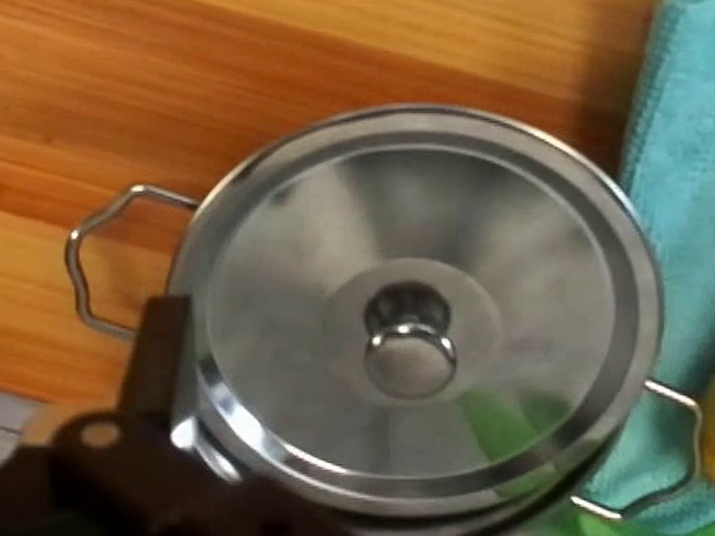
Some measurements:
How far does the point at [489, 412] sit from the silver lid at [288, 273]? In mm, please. 49 millimeters
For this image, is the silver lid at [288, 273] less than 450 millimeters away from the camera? yes
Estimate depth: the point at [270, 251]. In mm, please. 194 millimeters
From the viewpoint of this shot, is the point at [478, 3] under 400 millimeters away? yes
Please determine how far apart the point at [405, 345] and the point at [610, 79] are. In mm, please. 73 millimeters
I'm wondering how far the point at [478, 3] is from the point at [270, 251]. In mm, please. 68 millimeters
